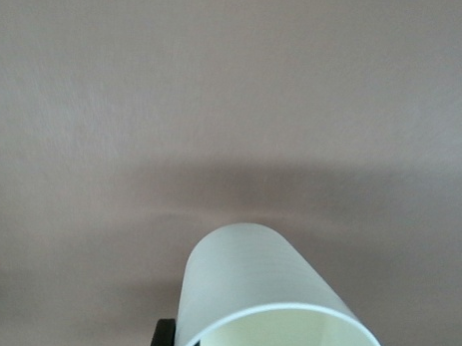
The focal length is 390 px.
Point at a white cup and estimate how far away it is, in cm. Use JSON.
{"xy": [259, 309], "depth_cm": 11.5}
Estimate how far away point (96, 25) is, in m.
0.22
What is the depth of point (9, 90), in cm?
22.5
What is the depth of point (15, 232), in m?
0.24
